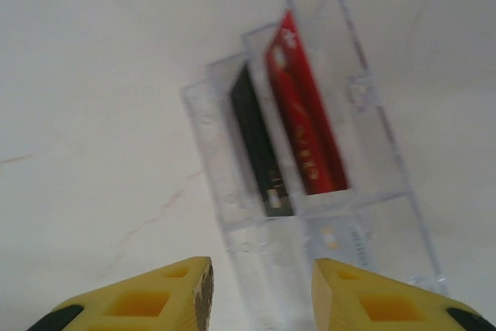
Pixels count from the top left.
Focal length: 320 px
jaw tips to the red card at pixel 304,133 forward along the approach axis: 8.1cm
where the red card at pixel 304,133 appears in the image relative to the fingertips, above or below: above
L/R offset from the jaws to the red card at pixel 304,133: right: 2.1cm
